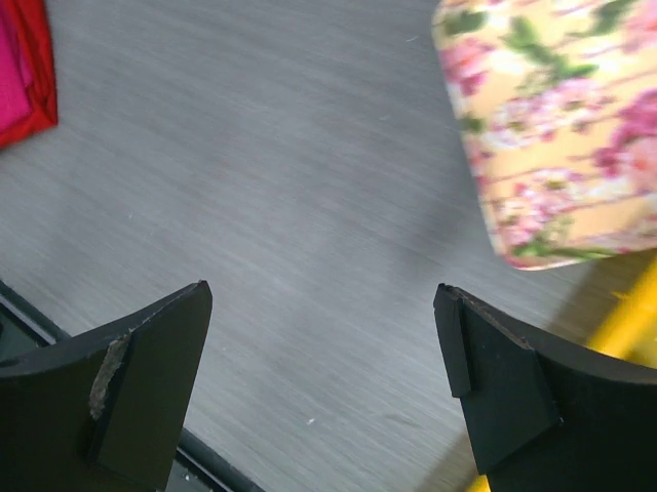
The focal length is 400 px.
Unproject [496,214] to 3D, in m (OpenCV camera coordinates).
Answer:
(0.124, -0.023, 0.299)

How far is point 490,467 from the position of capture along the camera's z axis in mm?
105

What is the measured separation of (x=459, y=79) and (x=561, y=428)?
286 millimetres

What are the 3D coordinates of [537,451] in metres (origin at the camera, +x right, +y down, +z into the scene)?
(0.042, 0.042, 0.081)

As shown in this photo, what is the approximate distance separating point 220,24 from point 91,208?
0.810ft

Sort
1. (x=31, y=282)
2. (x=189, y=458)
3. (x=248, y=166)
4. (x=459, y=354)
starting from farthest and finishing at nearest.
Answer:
(x=31, y=282)
(x=189, y=458)
(x=248, y=166)
(x=459, y=354)

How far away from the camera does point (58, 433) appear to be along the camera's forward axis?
68 millimetres

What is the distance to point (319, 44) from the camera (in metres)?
0.345

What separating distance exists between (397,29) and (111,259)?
0.376 meters

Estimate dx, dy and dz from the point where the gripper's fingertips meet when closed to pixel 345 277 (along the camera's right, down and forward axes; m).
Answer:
(0.016, 0.010, 0.203)

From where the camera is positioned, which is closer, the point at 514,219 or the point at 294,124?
the point at 514,219

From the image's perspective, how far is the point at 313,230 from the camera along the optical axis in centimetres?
36.0

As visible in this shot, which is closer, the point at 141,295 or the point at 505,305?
the point at 505,305

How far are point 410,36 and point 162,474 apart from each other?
33.0 cm

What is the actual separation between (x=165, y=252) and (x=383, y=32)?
0.297 meters

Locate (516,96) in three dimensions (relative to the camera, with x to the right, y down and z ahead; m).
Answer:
(0.136, -0.109, 0.291)

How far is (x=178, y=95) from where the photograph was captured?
399 mm

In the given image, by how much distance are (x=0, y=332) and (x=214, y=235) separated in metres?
0.364

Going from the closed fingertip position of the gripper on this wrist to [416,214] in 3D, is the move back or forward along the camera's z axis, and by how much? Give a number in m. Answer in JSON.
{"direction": "forward", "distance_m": 0.178}

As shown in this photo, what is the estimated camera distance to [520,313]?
1.003 ft

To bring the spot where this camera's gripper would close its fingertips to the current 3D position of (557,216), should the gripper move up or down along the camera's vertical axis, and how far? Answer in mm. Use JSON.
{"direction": "up", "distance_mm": 39}

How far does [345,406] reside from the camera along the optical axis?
0.362m

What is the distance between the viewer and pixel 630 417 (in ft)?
0.183

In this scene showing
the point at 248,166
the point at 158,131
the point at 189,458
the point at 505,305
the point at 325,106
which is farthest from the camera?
the point at 189,458

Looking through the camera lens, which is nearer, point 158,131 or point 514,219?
point 514,219

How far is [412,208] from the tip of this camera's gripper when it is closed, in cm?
19.8

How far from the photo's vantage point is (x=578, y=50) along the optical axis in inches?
10.86
